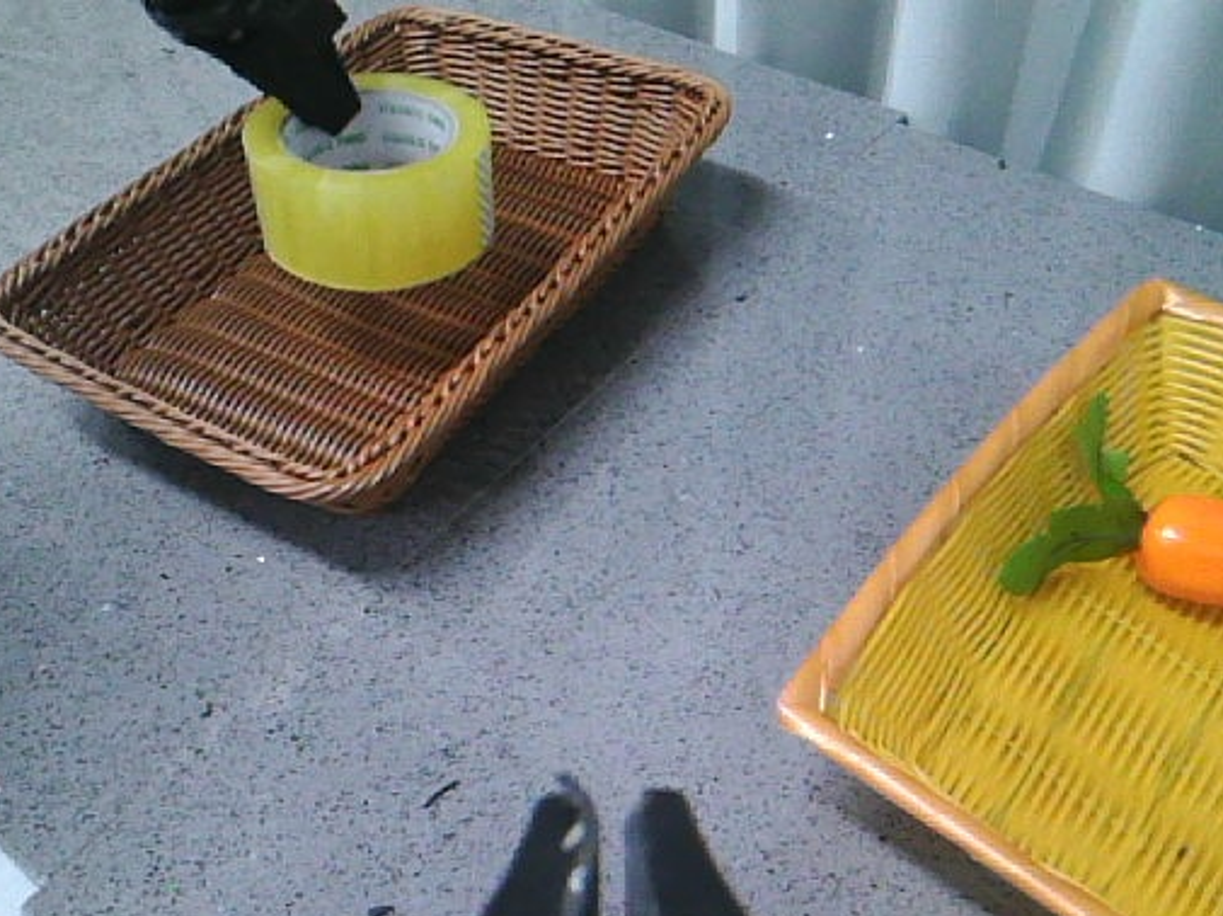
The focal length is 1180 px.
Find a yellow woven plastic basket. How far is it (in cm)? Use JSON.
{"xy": [1144, 752], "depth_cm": 44.3}
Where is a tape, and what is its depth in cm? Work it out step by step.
Location: (374, 207)
Endpoints: (258, 205), (490, 159)
Span in the image = sqrt((490 - 258)^2 + (205 - 159)^2) = 237 px
Actual span ≈ 10.2 cm
Depth = focal length * actual span / span in the image = 1180 * 10.2 / 237 = 50.8 cm
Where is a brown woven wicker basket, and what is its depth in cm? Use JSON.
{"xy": [320, 393], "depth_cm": 58.4}
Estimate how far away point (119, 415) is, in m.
0.515
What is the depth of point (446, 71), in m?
0.717
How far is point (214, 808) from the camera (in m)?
0.460
